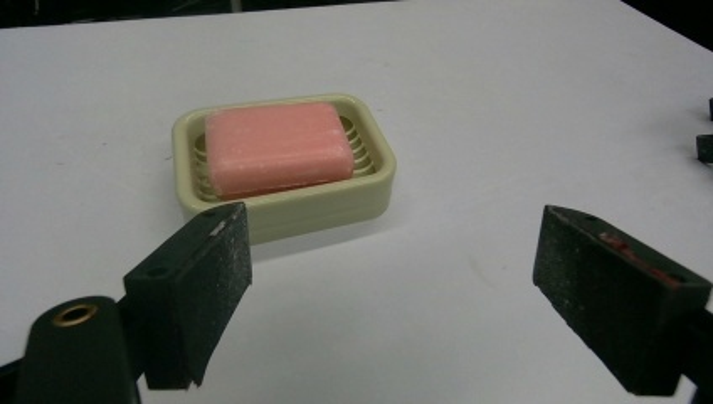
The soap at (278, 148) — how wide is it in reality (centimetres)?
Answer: Around 7 cm
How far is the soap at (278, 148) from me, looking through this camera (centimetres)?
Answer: Around 19 cm
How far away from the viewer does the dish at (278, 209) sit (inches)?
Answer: Around 8 in
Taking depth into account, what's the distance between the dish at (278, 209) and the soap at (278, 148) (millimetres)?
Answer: Around 32 mm
